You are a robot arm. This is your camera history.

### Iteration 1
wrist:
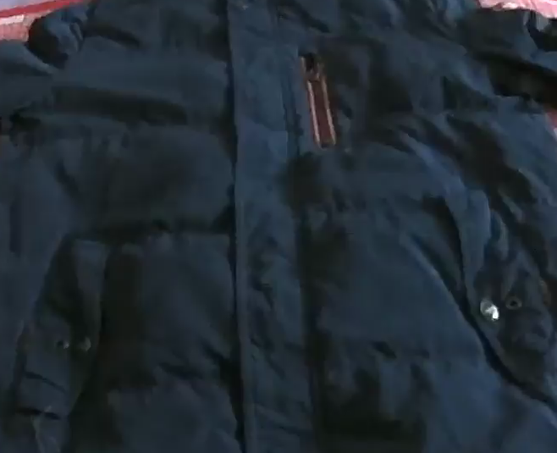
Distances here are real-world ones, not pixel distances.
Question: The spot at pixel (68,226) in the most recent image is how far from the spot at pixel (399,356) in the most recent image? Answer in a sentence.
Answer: The direct distance between the spot at pixel (399,356) in the most recent image and the spot at pixel (68,226) in the most recent image works out to 12.2 inches.

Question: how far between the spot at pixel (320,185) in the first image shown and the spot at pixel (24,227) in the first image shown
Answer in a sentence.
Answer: The spot at pixel (320,185) in the first image shown and the spot at pixel (24,227) in the first image shown sit about 10.8 inches from each other.


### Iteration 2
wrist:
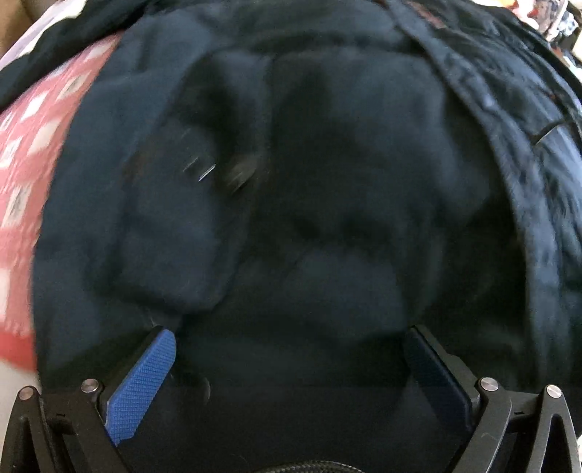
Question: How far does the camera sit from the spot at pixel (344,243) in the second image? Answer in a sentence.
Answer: The z-distance from the camera to the spot at pixel (344,243) in the second image is 4.4 inches.


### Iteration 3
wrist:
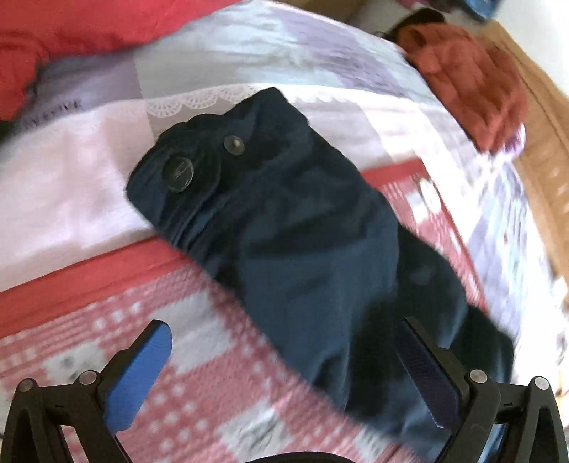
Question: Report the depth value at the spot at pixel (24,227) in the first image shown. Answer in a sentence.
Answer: The spot at pixel (24,227) in the first image shown is at a depth of 18.8 inches.

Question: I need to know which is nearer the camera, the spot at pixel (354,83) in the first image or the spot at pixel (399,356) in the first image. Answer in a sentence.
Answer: Between the spot at pixel (354,83) in the first image and the spot at pixel (399,356) in the first image, the one that comes first in depth is the spot at pixel (399,356) in the first image.

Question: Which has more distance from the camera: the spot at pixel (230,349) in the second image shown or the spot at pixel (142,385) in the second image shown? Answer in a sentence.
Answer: Of the spot at pixel (142,385) in the second image shown and the spot at pixel (230,349) in the second image shown, the more remote from the camera is the spot at pixel (230,349) in the second image shown.

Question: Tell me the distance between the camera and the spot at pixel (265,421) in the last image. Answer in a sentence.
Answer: The spot at pixel (265,421) in the last image is at a depth of 5.4 inches.

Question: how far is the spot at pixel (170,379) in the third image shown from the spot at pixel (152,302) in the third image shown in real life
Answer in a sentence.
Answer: The distance from the spot at pixel (152,302) in the third image shown to the spot at pixel (170,379) in the third image shown is 2.1 inches.

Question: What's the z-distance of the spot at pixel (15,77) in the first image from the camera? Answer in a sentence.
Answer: The estimated depth of the spot at pixel (15,77) in the first image from the camera is 21.8 inches.

